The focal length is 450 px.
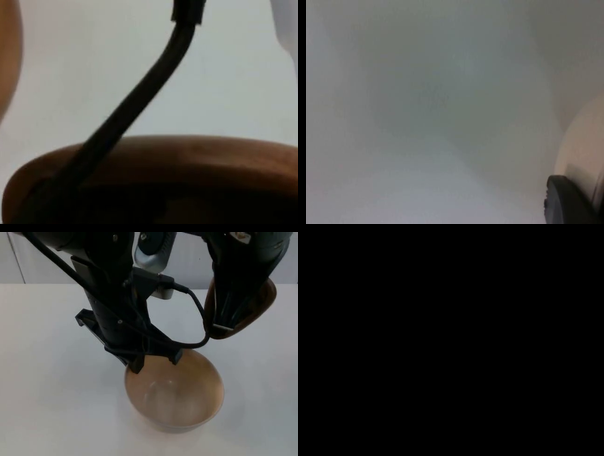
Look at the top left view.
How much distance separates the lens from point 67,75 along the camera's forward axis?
36.2 centimetres

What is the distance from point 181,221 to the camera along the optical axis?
0.117m

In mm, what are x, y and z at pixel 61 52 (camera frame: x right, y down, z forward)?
(-68, -46, 355)

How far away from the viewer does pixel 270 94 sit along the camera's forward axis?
1.936 feet

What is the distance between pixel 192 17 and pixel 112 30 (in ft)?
0.921

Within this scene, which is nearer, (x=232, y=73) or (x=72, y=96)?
(x=72, y=96)

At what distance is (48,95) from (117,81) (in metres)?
0.070

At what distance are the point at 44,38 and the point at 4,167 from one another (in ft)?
0.326

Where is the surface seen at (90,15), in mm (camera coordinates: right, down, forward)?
(-48, -79, 370)

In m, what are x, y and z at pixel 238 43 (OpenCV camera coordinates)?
(0.104, -0.080, 0.522)

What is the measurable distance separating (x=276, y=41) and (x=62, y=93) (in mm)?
333

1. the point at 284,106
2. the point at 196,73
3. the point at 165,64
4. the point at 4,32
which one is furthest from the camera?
the point at 284,106

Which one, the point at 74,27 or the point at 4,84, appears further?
the point at 74,27

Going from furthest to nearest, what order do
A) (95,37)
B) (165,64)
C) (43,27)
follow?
(95,37)
(43,27)
(165,64)

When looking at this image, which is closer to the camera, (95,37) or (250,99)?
(95,37)

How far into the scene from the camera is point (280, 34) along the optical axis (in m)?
0.613

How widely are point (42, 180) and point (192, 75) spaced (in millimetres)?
364

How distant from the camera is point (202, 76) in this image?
18.99 inches

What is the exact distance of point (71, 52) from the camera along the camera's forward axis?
1.187 ft

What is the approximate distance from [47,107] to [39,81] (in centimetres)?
2.2

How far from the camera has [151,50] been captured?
0.424 m

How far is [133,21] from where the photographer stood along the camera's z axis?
1.326 ft

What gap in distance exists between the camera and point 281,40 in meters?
0.618
